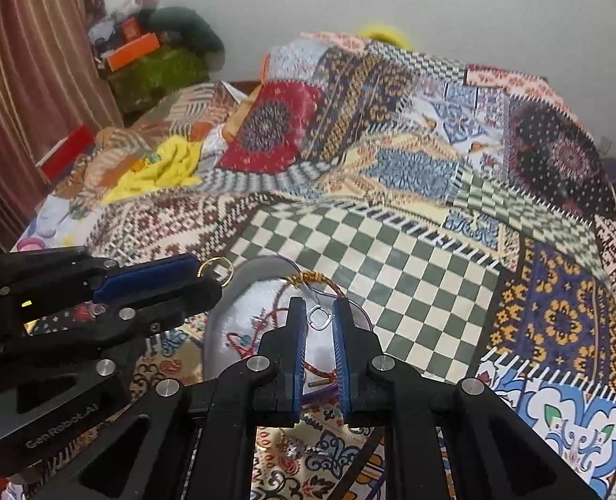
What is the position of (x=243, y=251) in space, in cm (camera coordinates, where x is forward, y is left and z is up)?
(23.4, 5.2, -0.1)

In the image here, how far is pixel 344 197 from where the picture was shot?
0.254 meters

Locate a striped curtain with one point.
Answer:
(18, 66)

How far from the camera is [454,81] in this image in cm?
50.1

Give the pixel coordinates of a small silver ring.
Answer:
(319, 317)

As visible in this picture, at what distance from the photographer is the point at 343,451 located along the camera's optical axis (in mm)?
140

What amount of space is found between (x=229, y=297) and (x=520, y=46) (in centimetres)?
139.7

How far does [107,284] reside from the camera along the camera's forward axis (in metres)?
0.113

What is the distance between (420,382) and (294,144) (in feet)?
1.528

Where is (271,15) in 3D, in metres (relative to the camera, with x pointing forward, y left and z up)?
(1.083, 0.189, 1.161)

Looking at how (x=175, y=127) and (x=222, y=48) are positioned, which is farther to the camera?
(x=222, y=48)

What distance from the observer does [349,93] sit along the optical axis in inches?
18.47

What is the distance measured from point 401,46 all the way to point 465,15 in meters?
0.345

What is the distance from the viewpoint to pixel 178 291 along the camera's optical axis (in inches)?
4.65

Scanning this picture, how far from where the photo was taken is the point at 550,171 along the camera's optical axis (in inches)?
14.02

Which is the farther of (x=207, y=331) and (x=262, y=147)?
(x=262, y=147)

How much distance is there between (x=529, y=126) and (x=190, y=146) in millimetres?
723

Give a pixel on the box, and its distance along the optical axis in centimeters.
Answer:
(248, 296), 18.7 centimeters

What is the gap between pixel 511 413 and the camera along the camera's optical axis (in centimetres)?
5.1
